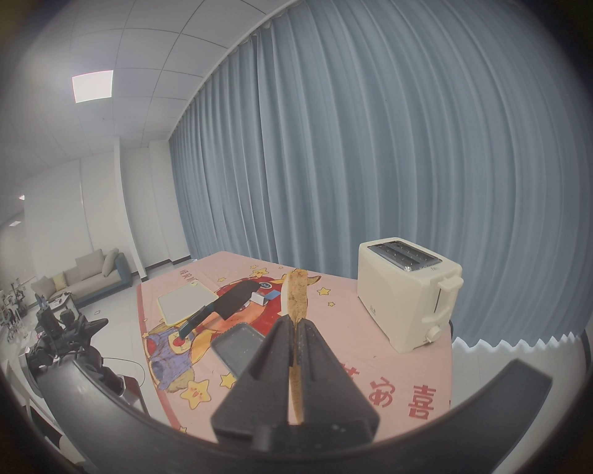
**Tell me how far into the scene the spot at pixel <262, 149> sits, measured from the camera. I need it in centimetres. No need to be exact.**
around 118 centimetres

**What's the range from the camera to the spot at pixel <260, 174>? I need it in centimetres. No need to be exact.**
around 124 centimetres

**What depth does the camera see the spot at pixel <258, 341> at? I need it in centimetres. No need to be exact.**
around 31 centimetres

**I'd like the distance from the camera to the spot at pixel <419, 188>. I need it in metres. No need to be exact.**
around 0.66 metres

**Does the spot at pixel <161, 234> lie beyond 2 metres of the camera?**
yes

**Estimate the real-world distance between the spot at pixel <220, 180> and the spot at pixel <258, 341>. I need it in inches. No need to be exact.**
around 71 inches

